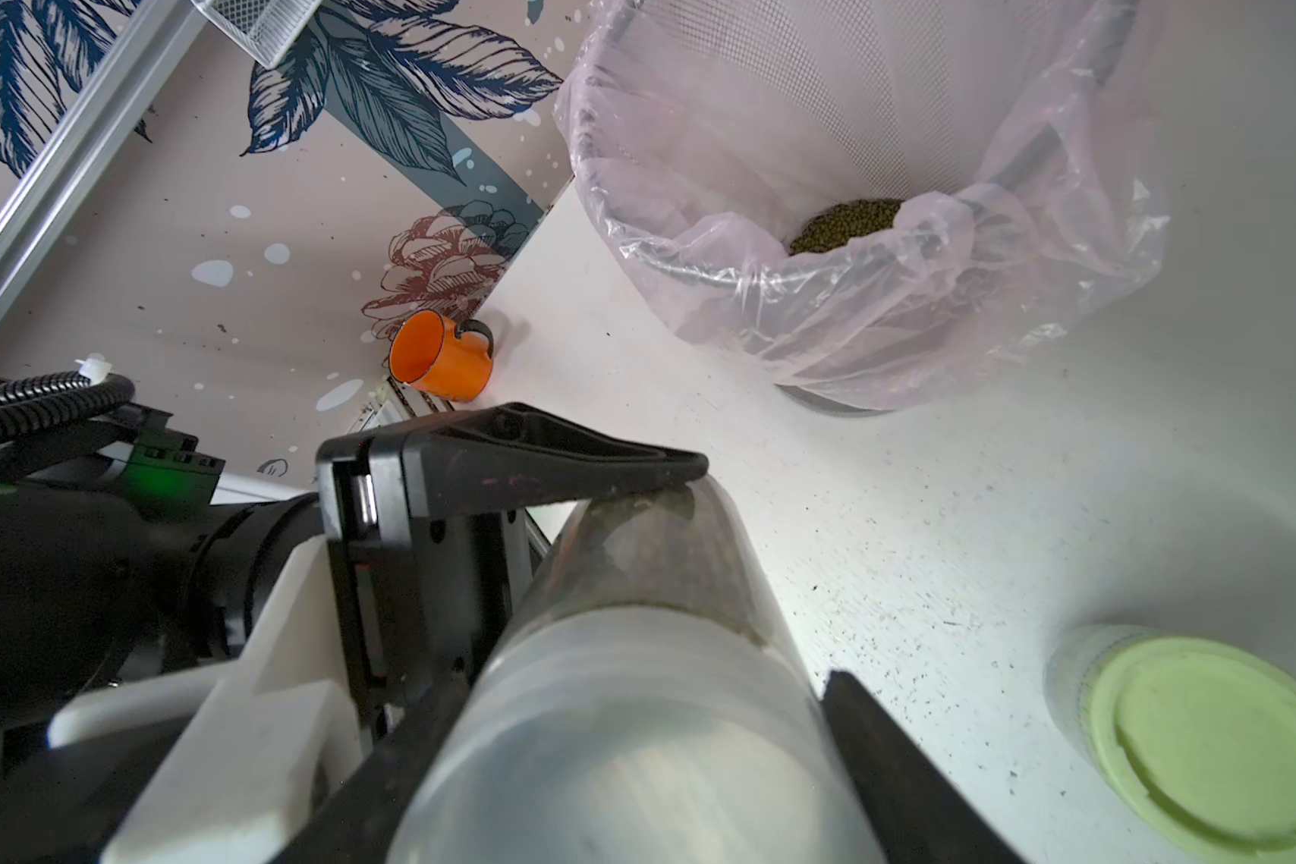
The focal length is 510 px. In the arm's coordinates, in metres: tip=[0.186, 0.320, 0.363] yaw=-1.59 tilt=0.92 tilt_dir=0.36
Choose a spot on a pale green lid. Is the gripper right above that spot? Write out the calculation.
Pale green lid: pixel (1222, 750)
Spot straight below the gripper: (842, 639)
Gap right in the image ~ 0.155 m
Gap up in the image ~ -0.032 m
Image right, in the arm's axes = (cos(yaw), sin(yaw)) = (cos(-1.59), sin(-1.59)) = (-0.019, -1.000)
Image up, in the arm's axes = (-sin(yaw), cos(yaw)) = (1.000, -0.019)
Move = gap right * image right + gap up * image up = 0.155 * (-0.019, -1.000) + (-0.032) * (1.000, -0.019) = (-0.035, -0.154) m
Goal = tip + move = (0.186, 0.320) + (-0.035, -0.154) = (0.151, 0.166) m
Length of the move = sqrt((-0.035)**2 + (-0.154)**2) = 0.158 m
Lined up (within 0.02 m)? 0.158 >= 0.02, so no
